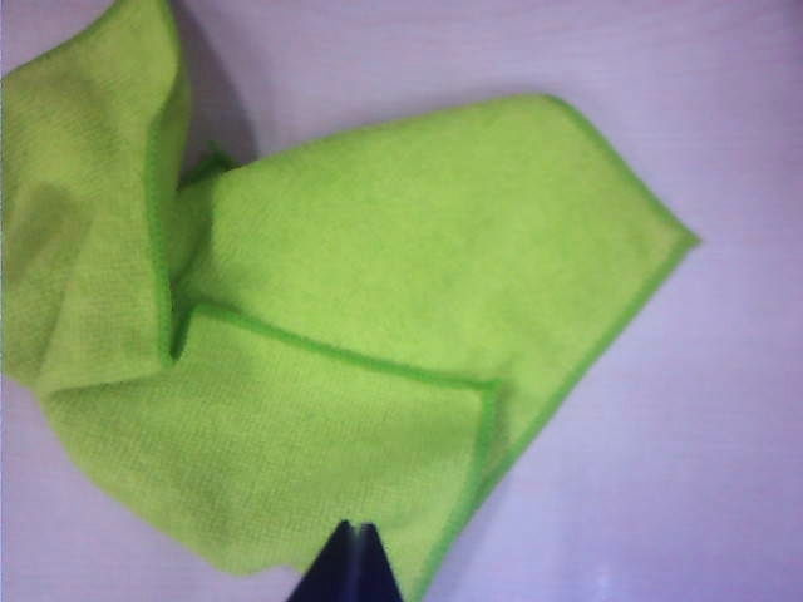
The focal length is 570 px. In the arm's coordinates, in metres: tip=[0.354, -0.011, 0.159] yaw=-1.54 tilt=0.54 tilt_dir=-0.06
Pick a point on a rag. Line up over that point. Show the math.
Rag: at (338, 365)
Where the gripper would land: (369, 416)
Gap right in the picture: about -0.012 m
Gap up in the picture: about 0.018 m
Picture right, in the arm's axes = (cos(yaw), sin(yaw)) = (cos(-1.54), sin(-1.54)) = (0.031, -1.000)
Picture up, in the arm's axes = (-sin(yaw), cos(yaw)) = (1.000, 0.031)
Move = gap right * picture right + gap up * picture up = -0.012 * (0.031, -1.000) + 0.018 * (1.000, 0.031) = (0.018, 0.013) m
Target = tip + move = (0.354, -0.011) + (0.018, 0.013) = (0.372, 0.002) m
Length of the move = sqrt(0.018^2 + 0.013^2) = 0.022 m
Lined up to begin with (within 0.02 m)? 0.022 >= 0.02, so no
